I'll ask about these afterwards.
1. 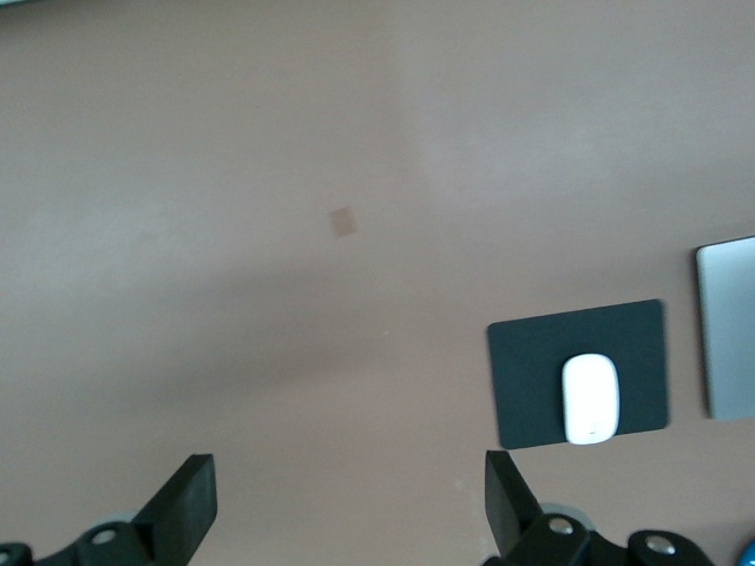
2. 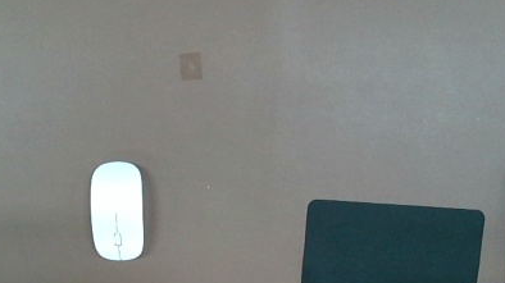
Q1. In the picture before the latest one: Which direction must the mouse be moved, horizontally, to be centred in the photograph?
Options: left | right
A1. left

